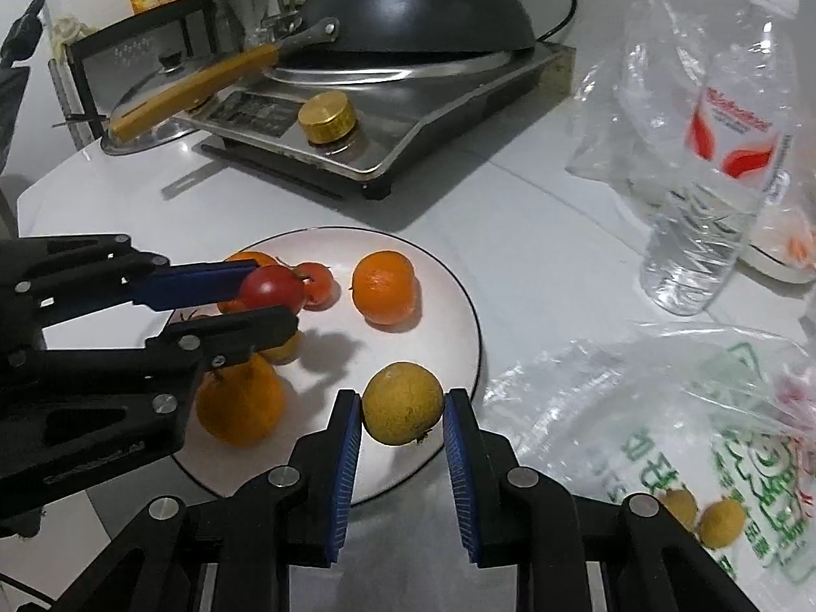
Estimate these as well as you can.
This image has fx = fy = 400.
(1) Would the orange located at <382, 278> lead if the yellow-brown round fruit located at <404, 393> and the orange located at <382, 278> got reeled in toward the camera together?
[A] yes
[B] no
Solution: B
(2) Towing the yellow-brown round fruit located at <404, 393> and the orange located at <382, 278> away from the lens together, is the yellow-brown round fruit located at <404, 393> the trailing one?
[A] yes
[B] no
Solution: A
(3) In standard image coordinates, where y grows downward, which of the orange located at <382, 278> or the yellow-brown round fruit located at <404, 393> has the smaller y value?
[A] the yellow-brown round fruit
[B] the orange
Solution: B
